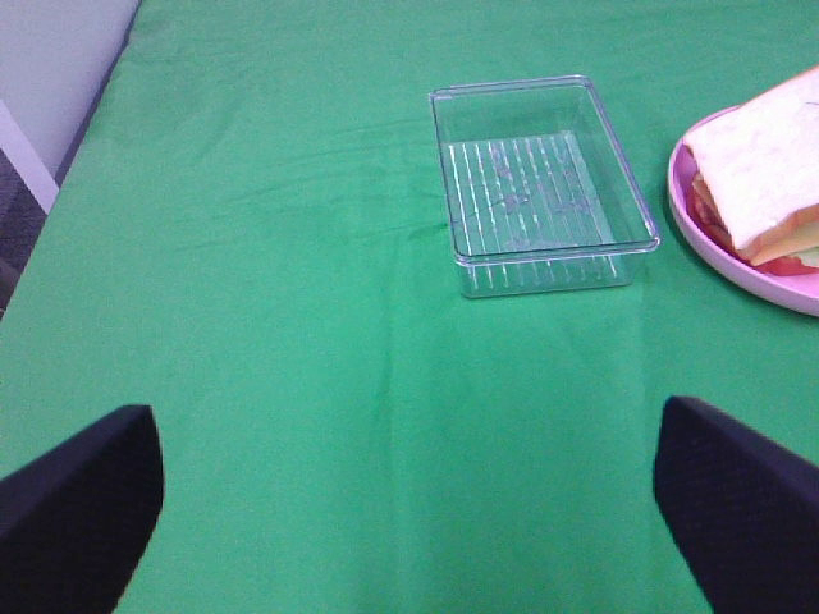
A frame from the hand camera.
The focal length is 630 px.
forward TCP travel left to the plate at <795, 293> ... 266 millimeters
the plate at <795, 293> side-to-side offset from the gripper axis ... right 248 millimeters
